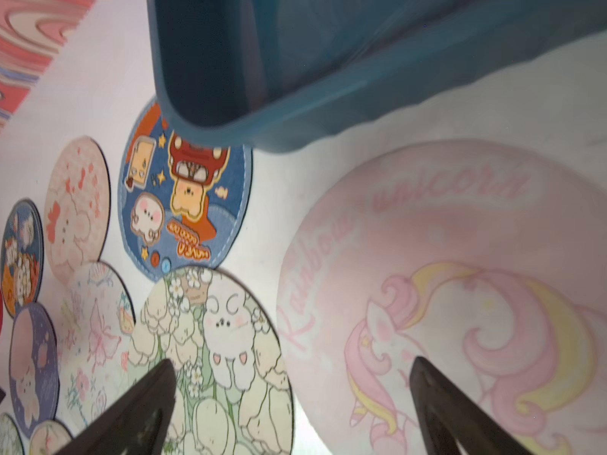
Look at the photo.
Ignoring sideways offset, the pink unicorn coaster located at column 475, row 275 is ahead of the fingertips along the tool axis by 4.0 cm.
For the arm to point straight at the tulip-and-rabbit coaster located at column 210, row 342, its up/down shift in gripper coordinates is 8.1 cm down.
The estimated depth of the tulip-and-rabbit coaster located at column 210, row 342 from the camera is 20.5 cm.
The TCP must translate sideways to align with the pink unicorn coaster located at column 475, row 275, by 8.8 cm right.
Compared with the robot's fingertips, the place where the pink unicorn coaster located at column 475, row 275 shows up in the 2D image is higher.
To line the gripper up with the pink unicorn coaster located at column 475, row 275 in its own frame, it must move 1.2 cm up.
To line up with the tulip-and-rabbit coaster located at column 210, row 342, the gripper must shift left.
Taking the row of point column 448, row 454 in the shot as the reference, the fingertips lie above it.
